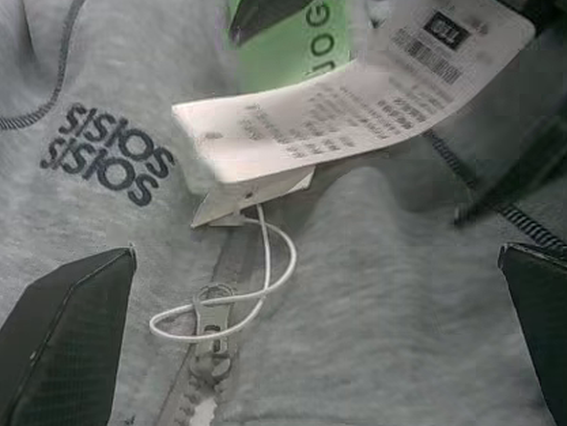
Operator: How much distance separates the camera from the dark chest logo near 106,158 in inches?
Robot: 5.8 inches.
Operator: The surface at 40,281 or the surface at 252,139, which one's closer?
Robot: The surface at 40,281.
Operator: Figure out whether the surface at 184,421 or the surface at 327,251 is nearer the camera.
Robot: The surface at 184,421.
